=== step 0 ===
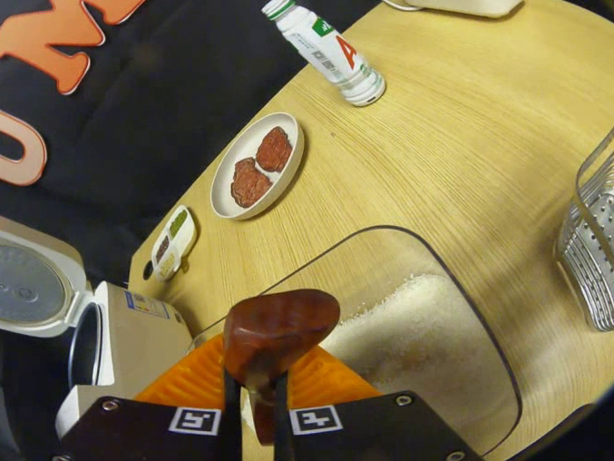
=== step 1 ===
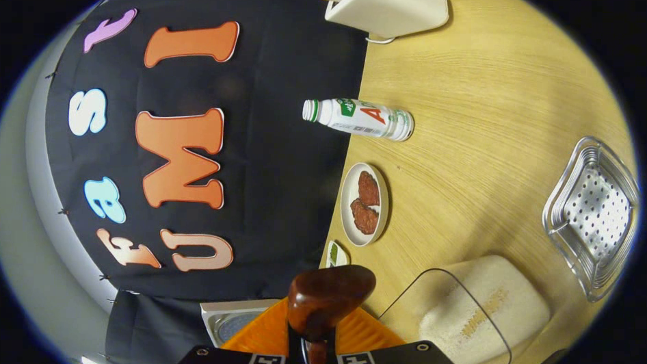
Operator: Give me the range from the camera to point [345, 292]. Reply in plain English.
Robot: The distance from the camera to point [345, 292] is 7.4 cm.
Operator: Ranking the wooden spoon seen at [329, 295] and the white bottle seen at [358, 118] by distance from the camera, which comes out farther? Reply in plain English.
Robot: Between the wooden spoon seen at [329, 295] and the white bottle seen at [358, 118], the greater distance from the camera belongs to the white bottle.
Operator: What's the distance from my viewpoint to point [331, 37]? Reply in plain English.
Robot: The distance from the camera to point [331, 37] is 52.6 cm.
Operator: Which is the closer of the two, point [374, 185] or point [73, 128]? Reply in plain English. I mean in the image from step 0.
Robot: Comparing point [374, 185] and point [73, 128], the smaller distance from the camera belongs to point [374, 185].
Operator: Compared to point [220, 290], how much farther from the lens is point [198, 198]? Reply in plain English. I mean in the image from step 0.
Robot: The front-to-back separation from point [220, 290] back to point [198, 198] is 20.1 cm.
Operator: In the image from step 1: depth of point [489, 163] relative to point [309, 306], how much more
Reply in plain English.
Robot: The depth of point [489, 163] minus the depth of point [309, 306] comes out to 13.6 cm.
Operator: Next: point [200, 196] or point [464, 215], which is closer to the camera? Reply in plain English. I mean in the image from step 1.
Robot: Measured from the camera, the closer of point [200, 196] and point [464, 215] is point [464, 215].
